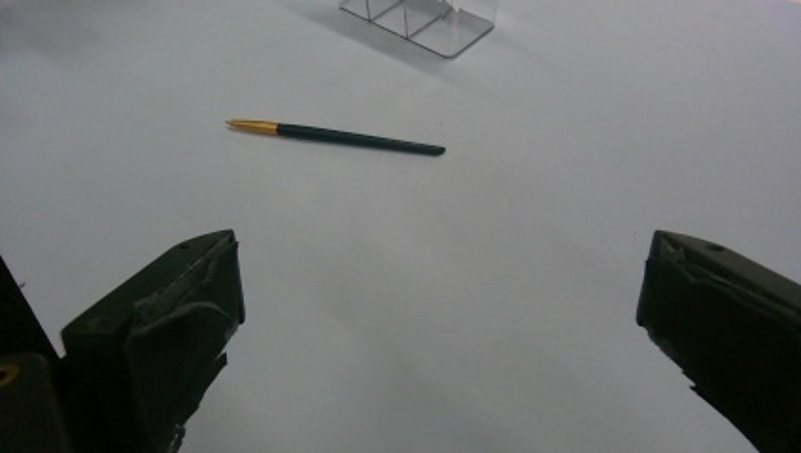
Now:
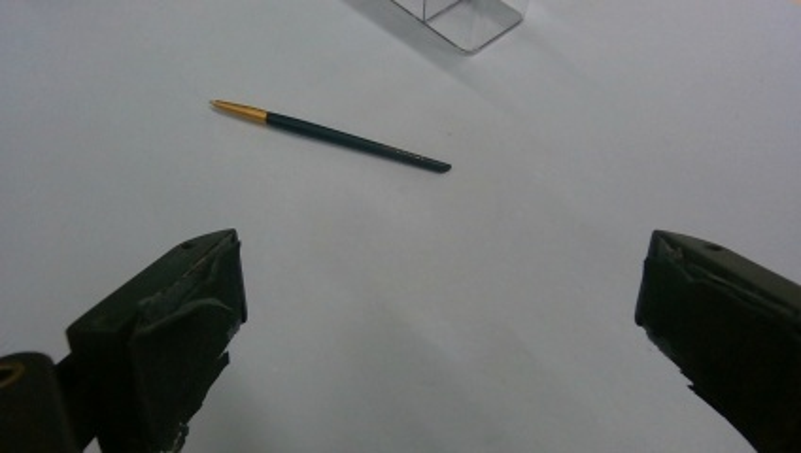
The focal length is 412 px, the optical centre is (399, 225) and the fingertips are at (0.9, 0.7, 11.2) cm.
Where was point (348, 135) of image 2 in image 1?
[349, 133]
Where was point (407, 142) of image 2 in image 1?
[402, 133]
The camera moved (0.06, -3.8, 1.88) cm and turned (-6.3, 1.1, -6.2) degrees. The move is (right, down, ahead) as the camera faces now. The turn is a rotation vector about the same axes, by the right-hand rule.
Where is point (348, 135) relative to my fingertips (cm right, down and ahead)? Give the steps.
Match in image 1: (349, 133)
Lens distortion: small
Corrected for the turn = (349, 133) rotated by (6.3, -1.1, 6.2) degrees = (352, 78)
Disparity in y = 78 − 135 = -57 px
Pixels from centre = 78 − 225 = -147 px
Depth = (focal length × move down − pixels from centre × move ahead) ÷ disparity = (412 × (-3.8) − (-147) × 1.88) ÷ (-57) = (-1565.6 − (-276.36)) ÷ (-57) = -1289.24 ÷ (-57) = 22.6 cm
Right of the camera = (x − centre x) × depth ÷ focal length = (348 − 399) × 22.6 ÷ 412 = -2.8 cm
Down from the camera = (y − centre y) × depth ÷ focal length = (135 − 225) × 22.6 ÷ 412 = -4.9 cm
Offset = (right, down, depth) − fingertips = (-2.8, -4.9, 22.6) − (0.9, 0.7, 11.2) = (-3.7, -5.6, 11.4) cm
Would closing now pinch that exact spot? no
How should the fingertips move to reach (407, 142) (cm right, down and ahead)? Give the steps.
Match in image 1: (402, 133)
Lens distortion: small
Corrected for the turn = (402, 133) rotated by (6.3, -1.1, 6.2) degrees = (407, 85)
Disparity in y = 85 − 142 = -57 px
Pixels from centre = 85 − 225 = -140 px
Depth = (focal length × move down − pixels from centre × move ahead) ÷ disparity = (412 × (-3.8) − (-140) × 1.88) ÷ (-57) = (-1565.6 − (-263.2)) ÷ (-57) = -1302.4 ÷ (-57) = 22.8 cm
Right of the camera = (x − centre x) × depth ÷ focal length = (407 − 399) × 22.8 ÷ 412 = 0.4 cm
Down from the camera = (y − centre y) × depth ÷ focal length = (142 − 225) × 22.8 ÷ 412 = -4.6 cm
Offset = (right, down, depth) − fingertips = (0.4, -4.6, 22.8) − (0.9, 0.7, 11.2) = (-0.5, -5.3, 11.6) cm
Would closing now pinch that exact spot? no
